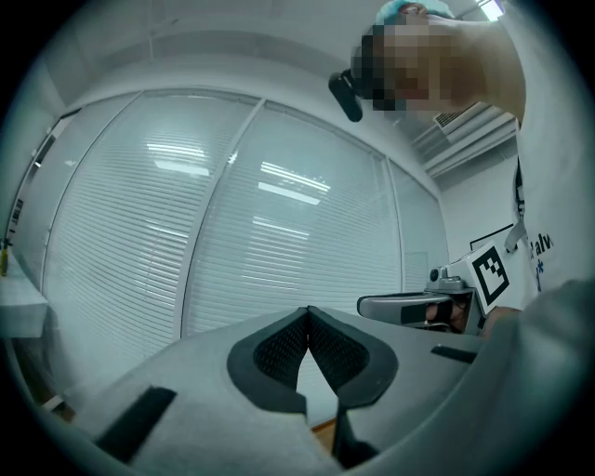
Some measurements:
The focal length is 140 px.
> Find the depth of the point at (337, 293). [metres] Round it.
0.59 metres
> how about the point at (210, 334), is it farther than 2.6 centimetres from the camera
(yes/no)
yes
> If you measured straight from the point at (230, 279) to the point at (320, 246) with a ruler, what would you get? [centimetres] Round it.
39 centimetres
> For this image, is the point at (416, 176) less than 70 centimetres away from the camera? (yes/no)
no
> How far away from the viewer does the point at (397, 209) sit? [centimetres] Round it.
89 centimetres
